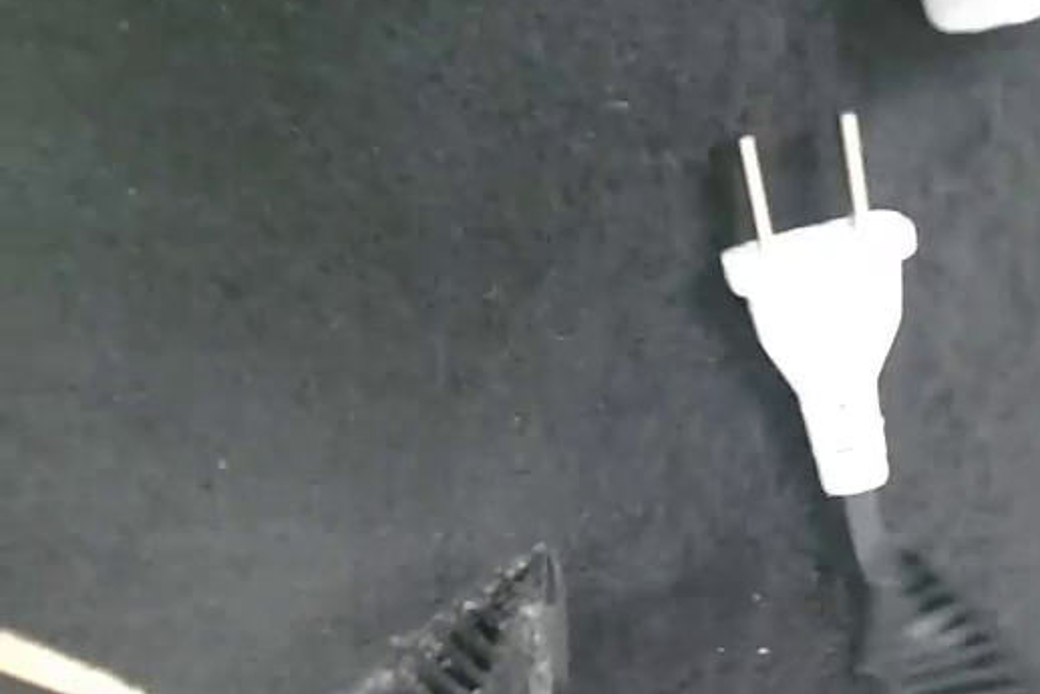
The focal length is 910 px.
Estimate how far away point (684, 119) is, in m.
0.12
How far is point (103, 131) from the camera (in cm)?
11.2
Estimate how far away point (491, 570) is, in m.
0.14
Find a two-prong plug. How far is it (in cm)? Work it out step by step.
Location: (823, 318)
Endpoints: (759, 337), (901, 270)
Size in the image = sqrt((901 - 759)^2 + (337 - 270)^2) = 157 px
True size ≈ 2.1 cm
Depth = focal length * true size / size in the image = 910 * 2.1 / 157 = 12.2 cm
